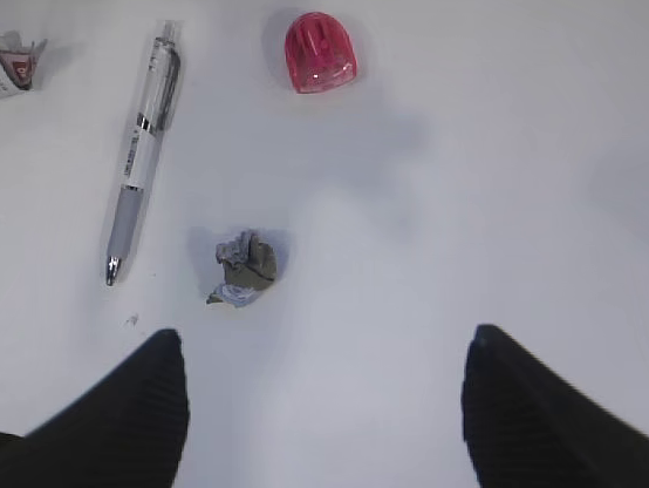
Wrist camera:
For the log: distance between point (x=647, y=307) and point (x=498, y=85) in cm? 15.1
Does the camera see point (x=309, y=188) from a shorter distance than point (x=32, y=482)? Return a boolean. False
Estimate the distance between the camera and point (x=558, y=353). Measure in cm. 32.8
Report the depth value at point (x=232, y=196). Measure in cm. 32.7
